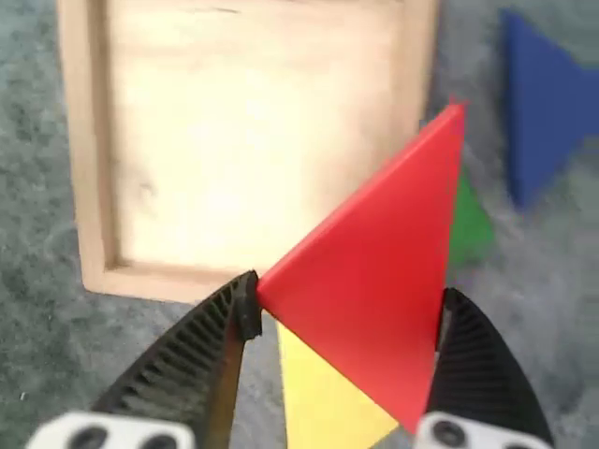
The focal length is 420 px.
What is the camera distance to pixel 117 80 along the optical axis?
0.16 m

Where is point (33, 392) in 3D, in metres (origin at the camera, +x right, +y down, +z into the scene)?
(-0.125, 0.083, 0.204)

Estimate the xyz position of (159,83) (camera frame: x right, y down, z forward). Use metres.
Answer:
(-0.049, -0.050, 0.155)

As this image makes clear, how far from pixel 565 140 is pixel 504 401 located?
10.2cm

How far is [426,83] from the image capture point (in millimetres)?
149

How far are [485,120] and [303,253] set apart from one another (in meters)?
0.09

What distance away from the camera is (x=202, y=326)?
0.10 metres

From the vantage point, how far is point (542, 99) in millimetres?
141

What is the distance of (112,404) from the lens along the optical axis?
0.08m

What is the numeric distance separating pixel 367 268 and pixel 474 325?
2.9 cm

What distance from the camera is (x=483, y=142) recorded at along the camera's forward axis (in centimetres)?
15.5

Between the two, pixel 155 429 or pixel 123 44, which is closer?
pixel 155 429

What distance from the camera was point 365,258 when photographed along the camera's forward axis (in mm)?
114

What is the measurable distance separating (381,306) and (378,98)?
0.07 metres

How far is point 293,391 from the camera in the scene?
0.19m

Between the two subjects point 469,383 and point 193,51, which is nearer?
point 469,383

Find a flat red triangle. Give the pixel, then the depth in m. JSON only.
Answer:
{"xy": [373, 282], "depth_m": 0.117}

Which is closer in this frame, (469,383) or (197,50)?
(469,383)
